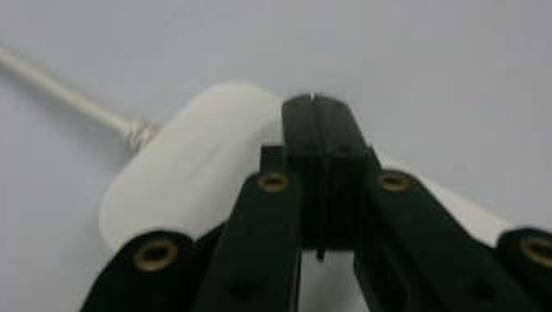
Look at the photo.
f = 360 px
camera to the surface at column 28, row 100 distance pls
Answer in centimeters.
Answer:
16.0 centimeters
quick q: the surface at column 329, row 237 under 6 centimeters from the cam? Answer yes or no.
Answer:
No
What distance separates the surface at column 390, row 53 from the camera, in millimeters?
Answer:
174 millimeters
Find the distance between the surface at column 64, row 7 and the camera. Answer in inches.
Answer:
7.4 inches
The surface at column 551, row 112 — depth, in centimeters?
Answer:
15.7 centimeters
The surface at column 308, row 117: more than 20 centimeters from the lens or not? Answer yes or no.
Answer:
No
